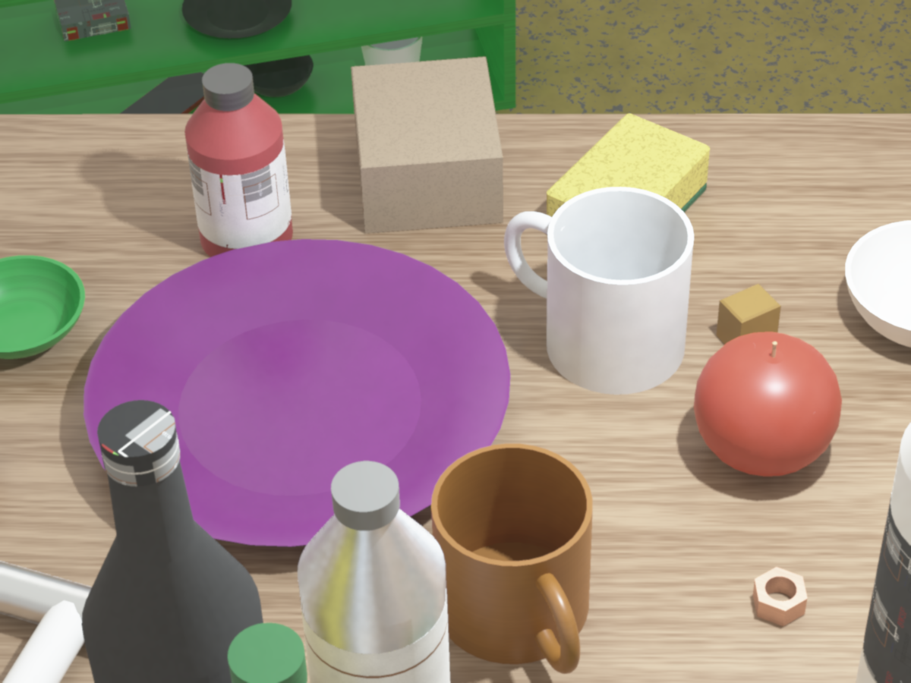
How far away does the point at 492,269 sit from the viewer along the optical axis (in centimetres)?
130.9

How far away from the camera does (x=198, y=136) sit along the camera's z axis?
126.0 centimetres

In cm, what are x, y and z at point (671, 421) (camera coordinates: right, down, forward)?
(12.6, 4.7, 121.3)

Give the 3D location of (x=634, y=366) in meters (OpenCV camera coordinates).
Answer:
(0.104, 0.015, 1.214)

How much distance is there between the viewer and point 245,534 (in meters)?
1.132

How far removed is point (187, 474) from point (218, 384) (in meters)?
0.076

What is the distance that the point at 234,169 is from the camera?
4.134 feet

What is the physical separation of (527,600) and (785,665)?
145mm

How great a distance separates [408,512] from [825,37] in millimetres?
1873

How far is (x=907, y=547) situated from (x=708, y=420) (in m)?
0.215

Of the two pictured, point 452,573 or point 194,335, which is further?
point 194,335

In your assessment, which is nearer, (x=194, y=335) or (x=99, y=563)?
(x=99, y=563)

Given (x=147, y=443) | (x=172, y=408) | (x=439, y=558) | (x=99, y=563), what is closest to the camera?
(x=147, y=443)

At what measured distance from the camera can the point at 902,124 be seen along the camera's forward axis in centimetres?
140.2

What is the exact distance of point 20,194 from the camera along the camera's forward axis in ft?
4.495

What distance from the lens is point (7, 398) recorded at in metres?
1.238

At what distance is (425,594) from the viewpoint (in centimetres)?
95.1
